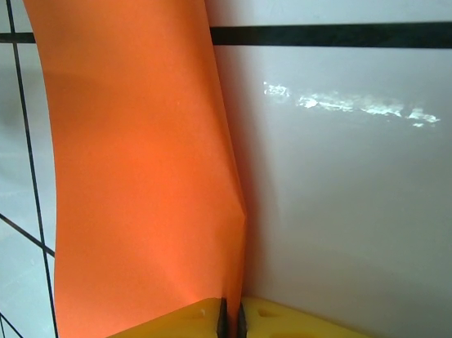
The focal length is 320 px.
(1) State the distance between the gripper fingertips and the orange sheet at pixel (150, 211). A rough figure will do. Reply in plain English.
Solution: 4 centimeters.
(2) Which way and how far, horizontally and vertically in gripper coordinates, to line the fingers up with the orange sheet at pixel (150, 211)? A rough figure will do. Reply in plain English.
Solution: Shift 3 centimeters left and 2 centimeters up.
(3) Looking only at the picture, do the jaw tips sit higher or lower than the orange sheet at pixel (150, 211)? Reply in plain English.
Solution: In the picture, the jaw tips appear lower than the orange sheet at pixel (150, 211).
